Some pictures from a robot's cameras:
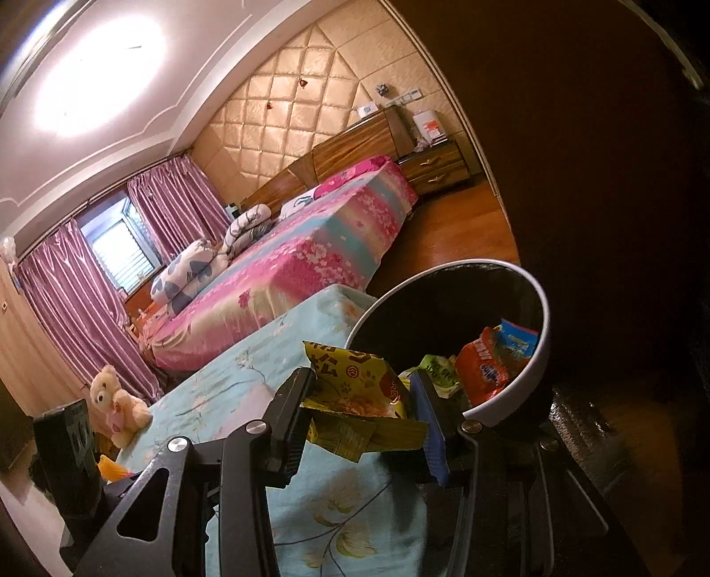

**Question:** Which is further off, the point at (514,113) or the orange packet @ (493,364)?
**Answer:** the point at (514,113)

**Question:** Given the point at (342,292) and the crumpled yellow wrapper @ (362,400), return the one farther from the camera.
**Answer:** the point at (342,292)

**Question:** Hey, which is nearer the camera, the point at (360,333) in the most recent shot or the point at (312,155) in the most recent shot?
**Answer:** the point at (360,333) in the most recent shot

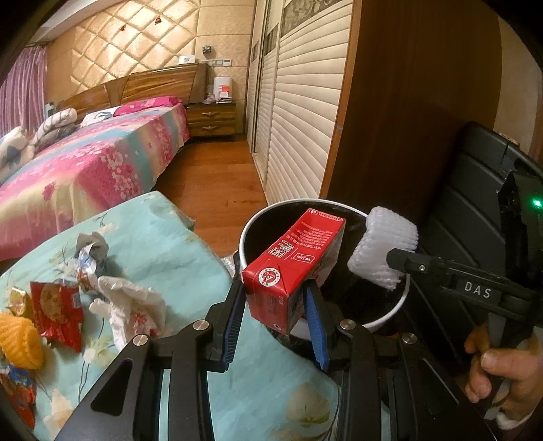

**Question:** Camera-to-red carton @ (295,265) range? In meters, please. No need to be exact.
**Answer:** 0.12 meters

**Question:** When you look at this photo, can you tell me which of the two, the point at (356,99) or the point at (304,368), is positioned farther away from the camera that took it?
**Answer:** the point at (356,99)

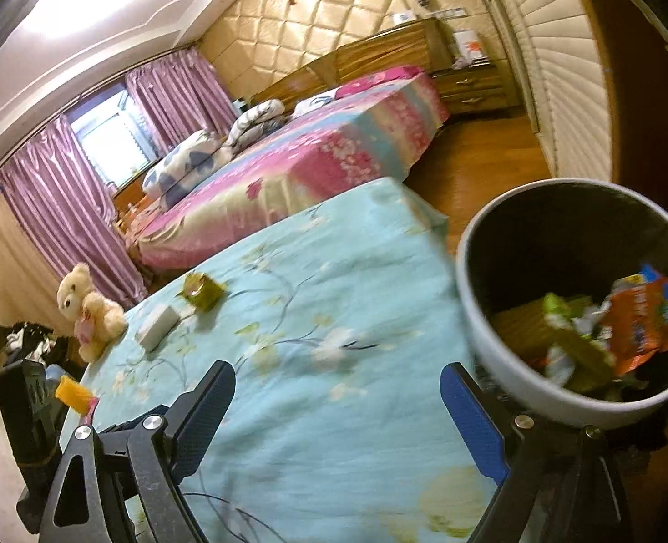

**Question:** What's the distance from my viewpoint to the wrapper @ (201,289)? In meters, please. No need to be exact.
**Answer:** 0.31 meters

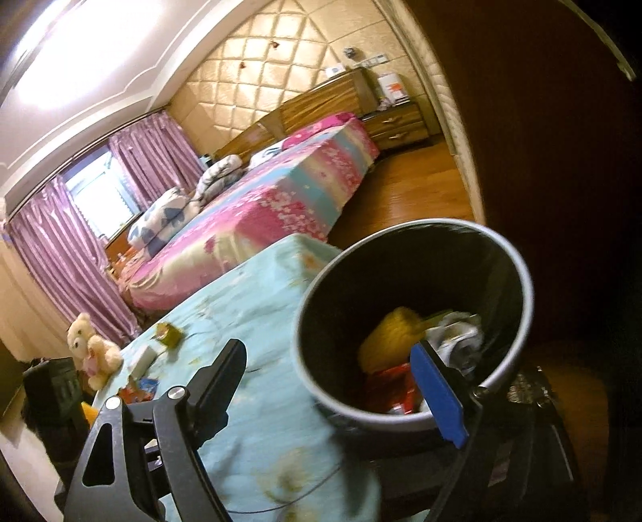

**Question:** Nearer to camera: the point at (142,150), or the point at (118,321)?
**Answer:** the point at (118,321)

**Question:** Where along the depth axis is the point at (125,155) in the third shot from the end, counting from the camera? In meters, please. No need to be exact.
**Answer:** 0.68 meters

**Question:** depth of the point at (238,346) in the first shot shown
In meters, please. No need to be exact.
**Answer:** 0.49 meters

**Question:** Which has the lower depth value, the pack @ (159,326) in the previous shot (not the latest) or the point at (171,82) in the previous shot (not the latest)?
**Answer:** the pack @ (159,326) in the previous shot (not the latest)

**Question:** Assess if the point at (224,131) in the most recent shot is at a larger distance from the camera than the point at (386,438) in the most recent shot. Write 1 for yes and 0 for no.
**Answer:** 1

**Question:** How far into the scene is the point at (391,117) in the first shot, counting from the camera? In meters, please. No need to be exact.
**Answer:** 1.84 meters

